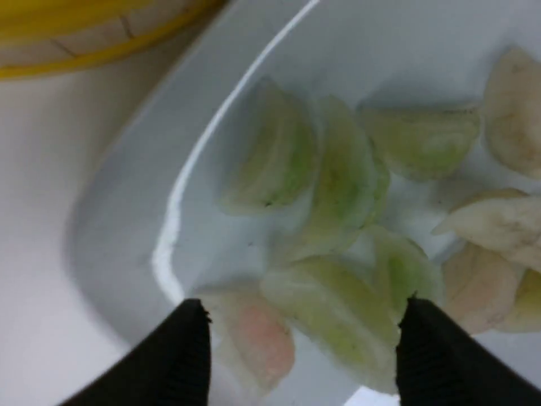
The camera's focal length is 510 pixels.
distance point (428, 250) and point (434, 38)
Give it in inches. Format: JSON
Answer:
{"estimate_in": 3.2}
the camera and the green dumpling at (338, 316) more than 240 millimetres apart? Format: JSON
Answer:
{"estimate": false}
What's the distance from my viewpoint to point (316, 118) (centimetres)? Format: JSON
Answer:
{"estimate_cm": 18.3}
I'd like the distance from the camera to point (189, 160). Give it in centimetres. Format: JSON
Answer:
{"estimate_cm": 17.2}
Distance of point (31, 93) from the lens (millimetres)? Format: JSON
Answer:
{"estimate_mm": 168}
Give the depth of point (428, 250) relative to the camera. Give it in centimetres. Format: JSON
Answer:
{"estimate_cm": 19.9}
